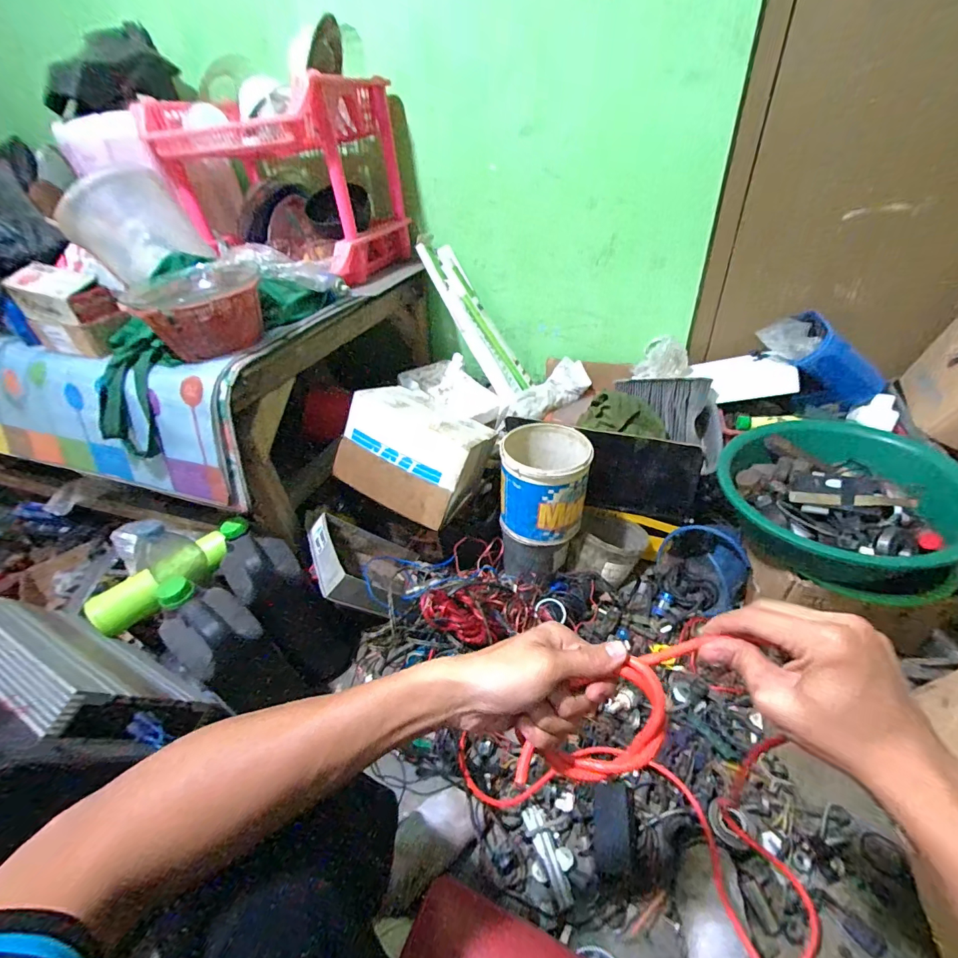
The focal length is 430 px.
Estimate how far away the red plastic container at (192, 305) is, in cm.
73.1
